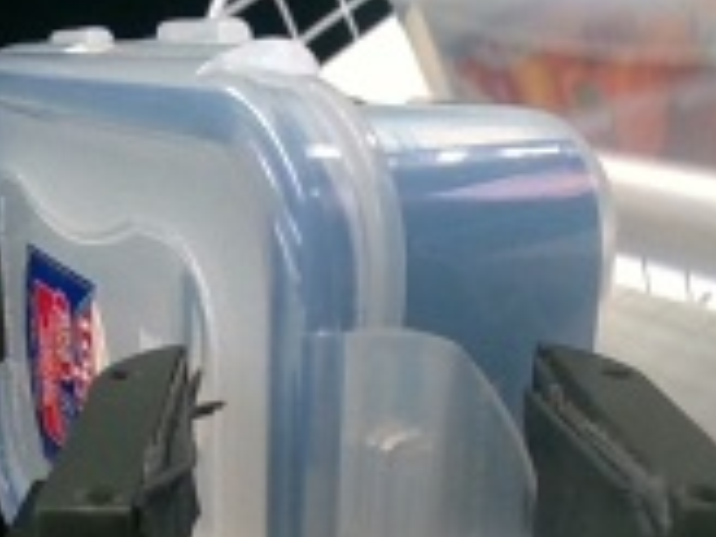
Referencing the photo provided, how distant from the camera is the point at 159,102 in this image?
0.116 metres

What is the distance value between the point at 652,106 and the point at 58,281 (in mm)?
130

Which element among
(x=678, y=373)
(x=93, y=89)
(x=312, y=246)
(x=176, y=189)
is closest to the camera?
(x=312, y=246)

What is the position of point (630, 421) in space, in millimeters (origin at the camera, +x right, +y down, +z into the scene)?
(24, 14, 87)

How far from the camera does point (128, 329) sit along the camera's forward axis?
14.5cm

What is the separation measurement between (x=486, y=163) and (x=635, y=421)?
0.034 metres

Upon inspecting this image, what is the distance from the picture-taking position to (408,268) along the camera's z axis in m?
0.098

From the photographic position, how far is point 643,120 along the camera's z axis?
21.7 centimetres

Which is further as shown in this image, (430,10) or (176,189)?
(430,10)

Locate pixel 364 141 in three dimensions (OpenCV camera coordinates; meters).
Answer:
(0.000, -0.012, 0.096)

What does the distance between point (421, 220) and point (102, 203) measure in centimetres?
6.7

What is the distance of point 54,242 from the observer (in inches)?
6.71

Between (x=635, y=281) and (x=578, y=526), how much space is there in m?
0.436

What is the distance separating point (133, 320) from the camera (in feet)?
0.464

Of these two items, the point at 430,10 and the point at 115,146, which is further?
the point at 430,10

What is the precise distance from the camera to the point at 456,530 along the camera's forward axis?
0.109 meters

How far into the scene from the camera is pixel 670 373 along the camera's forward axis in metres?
0.446

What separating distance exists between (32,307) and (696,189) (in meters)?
0.143

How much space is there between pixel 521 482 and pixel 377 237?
0.041 m

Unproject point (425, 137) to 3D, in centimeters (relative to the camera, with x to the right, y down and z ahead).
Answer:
(0.7, -1.4, 10.5)

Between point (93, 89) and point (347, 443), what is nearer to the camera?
point (347, 443)

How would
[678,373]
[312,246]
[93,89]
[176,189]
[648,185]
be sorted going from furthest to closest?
[678,373], [648,185], [93,89], [176,189], [312,246]

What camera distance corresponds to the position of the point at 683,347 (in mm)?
455
